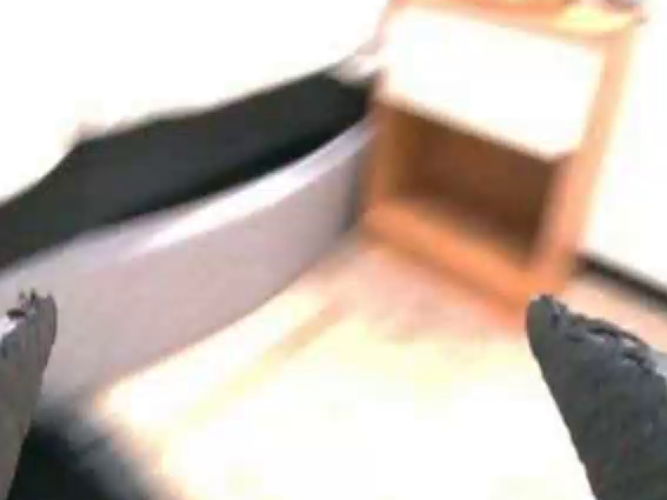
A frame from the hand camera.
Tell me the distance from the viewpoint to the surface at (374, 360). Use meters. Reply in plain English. Roughly 1.054 m.
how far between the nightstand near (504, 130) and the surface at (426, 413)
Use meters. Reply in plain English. Roughly 0.418 m in a straight line.
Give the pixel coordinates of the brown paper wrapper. I can't answer that: there isn't a brown paper wrapper in the photo.
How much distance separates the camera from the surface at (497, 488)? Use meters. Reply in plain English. Close to 0.868 m.
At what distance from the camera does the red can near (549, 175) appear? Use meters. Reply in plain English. The camera can't see the red can from here.
